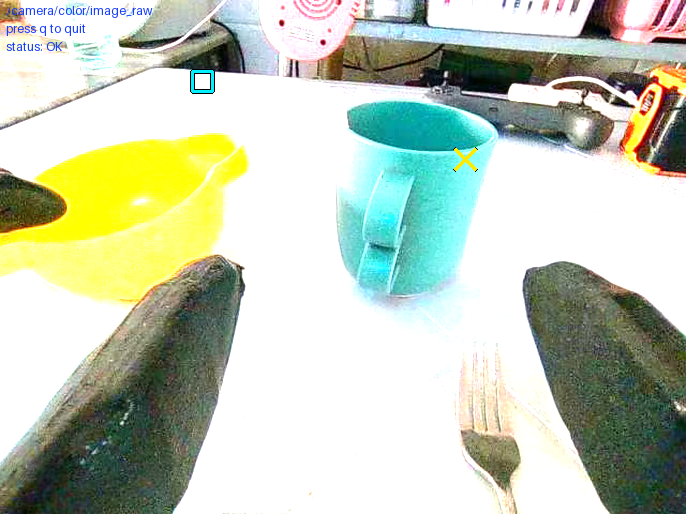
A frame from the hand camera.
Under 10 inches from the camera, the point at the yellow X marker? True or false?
true
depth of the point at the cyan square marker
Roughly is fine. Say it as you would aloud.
twenty-three inches
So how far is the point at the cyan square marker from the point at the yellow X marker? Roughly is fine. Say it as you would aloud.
twenty inches
